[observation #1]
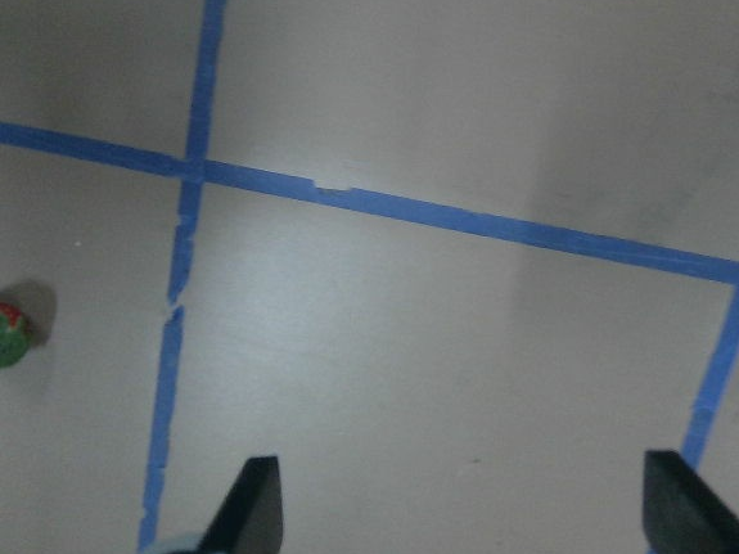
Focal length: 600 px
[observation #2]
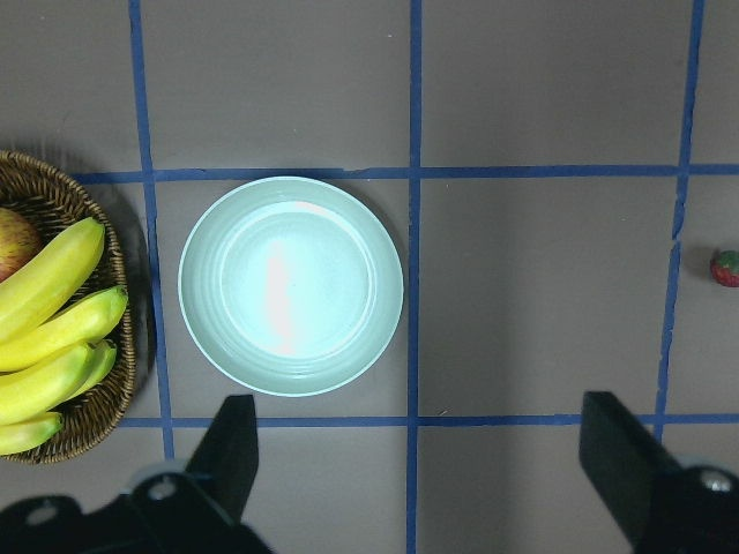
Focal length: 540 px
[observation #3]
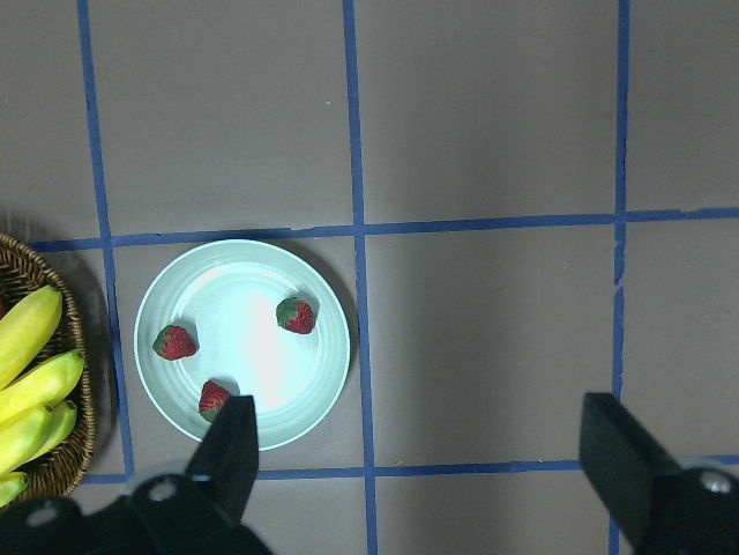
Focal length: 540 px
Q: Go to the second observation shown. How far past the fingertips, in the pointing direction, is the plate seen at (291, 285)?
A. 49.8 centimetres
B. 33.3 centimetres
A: B
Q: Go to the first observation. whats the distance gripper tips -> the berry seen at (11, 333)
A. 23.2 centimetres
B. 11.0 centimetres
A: A
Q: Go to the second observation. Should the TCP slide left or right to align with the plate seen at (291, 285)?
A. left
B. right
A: A
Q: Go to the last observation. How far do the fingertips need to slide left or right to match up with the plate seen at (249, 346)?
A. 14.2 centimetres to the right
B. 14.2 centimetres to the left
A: B
